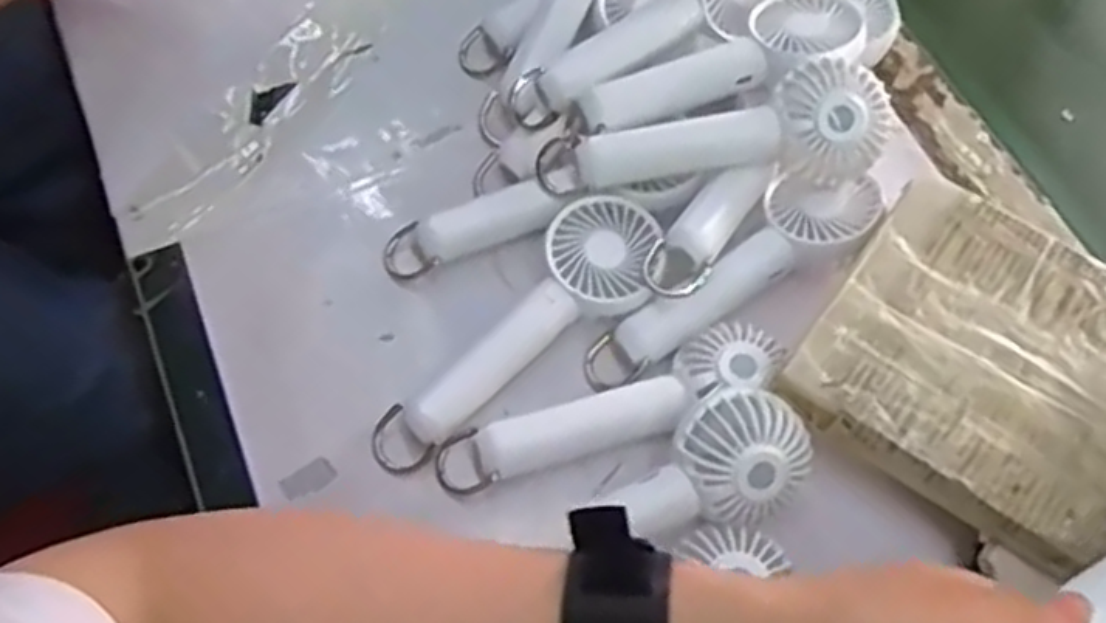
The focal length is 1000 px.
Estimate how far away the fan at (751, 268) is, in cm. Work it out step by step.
Edges: (583, 363), (878, 185)
Physical size: about 16.2 cm
Apparent size = sqrt((878 - 583)^2 + (363 - 185)^2) = 345 px
Depth = focal length * physical size / apparent size = 1000 * 16.2 / 345 = 47.0 cm
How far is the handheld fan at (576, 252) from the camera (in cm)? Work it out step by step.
Edges: (372, 439), (661, 229)
Physical size: about 16.4 cm
Apparent size = sqrt((661 - 372)^2 + (439 - 229)^2) = 357 px
Depth = focal length * physical size / apparent size = 1000 * 16.4 / 357 = 45.9 cm
